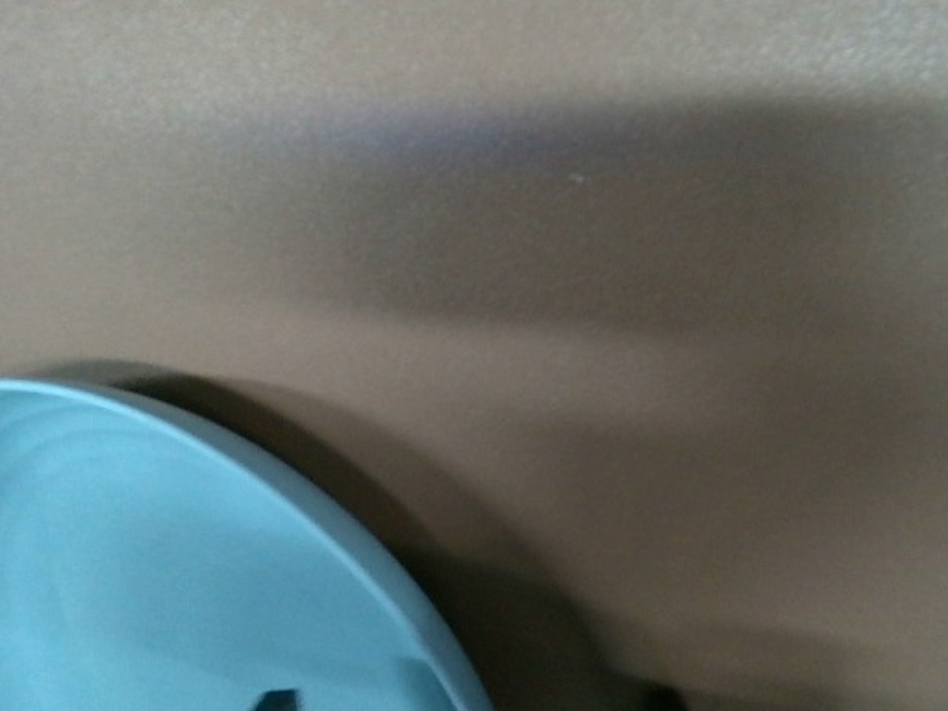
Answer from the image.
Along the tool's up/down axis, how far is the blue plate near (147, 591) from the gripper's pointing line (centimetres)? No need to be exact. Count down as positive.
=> -2
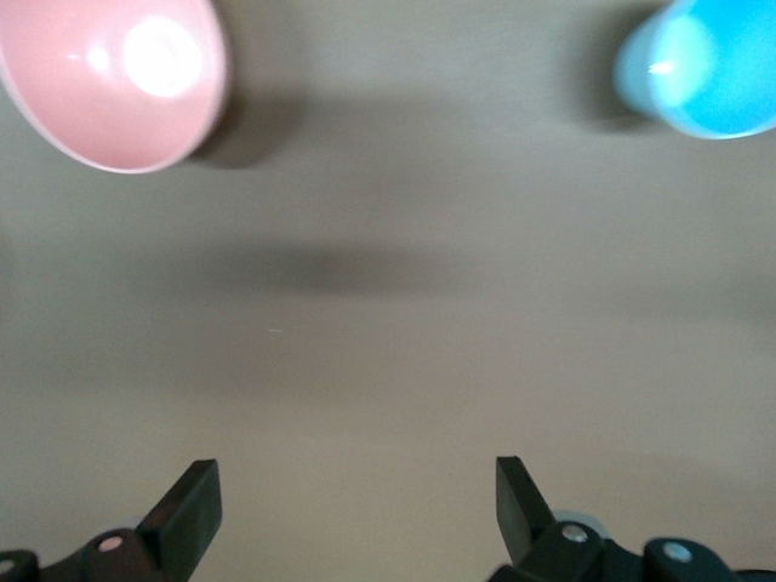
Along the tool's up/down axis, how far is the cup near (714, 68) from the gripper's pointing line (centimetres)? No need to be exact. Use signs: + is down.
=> -18
